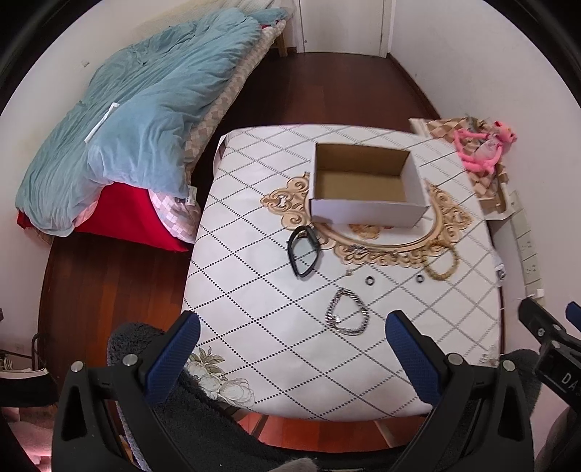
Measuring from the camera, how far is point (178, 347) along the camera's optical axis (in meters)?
0.084

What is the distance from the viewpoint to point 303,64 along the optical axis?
1.524 meters

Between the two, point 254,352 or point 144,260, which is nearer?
point 254,352

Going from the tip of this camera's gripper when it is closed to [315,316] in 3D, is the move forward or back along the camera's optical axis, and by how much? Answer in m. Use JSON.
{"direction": "forward", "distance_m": 0.183}

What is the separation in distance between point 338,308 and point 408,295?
0.114m

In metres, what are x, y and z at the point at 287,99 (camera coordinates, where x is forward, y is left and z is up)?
(1.262, 0.034, 0.994)

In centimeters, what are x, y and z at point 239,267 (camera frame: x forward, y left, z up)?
(35.3, 8.5, -3.2)

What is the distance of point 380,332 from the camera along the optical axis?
0.964ft

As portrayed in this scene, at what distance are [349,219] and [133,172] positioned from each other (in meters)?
0.444

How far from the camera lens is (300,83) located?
1.351m

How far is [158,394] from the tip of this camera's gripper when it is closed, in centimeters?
9.0

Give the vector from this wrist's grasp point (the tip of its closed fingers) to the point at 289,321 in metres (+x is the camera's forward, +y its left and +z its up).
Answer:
(0.184, 0.005, -0.073)

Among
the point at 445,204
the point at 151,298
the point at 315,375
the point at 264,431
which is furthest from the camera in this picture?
the point at 151,298

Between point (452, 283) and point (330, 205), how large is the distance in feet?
0.821

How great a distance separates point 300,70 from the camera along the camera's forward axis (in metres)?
1.463

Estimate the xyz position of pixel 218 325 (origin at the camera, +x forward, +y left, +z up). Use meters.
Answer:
(0.319, 0.116, -0.121)

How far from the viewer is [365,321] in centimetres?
30.2

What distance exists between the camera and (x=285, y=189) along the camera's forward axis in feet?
1.327

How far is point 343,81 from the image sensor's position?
1339 mm

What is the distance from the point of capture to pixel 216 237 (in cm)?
37.8

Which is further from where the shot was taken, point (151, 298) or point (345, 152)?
point (151, 298)

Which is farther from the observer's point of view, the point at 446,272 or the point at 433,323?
the point at 446,272

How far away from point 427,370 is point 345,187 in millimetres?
367

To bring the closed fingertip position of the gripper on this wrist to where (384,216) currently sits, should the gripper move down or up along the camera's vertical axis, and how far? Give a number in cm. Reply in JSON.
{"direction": "up", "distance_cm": 8.2}

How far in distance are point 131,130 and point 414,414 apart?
29.79 inches

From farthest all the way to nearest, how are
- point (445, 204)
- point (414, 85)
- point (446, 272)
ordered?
1. point (414, 85)
2. point (445, 204)
3. point (446, 272)

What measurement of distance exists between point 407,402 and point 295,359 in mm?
192
